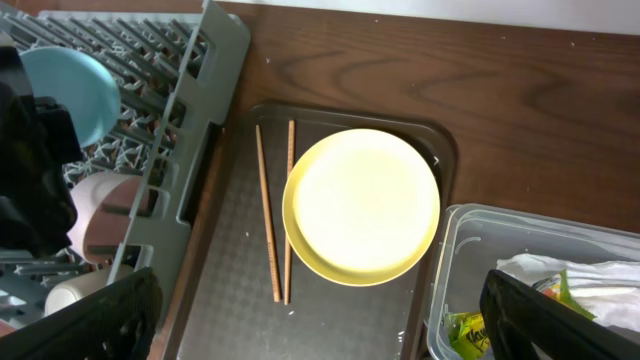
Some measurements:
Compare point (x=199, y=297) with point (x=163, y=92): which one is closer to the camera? Point (x=199, y=297)
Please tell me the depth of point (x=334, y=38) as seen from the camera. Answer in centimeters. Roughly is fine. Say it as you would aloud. Forty-seven centimetres
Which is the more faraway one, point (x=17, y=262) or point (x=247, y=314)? Point (x=17, y=262)
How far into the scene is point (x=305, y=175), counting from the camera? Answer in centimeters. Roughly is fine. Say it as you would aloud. Forty-two centimetres
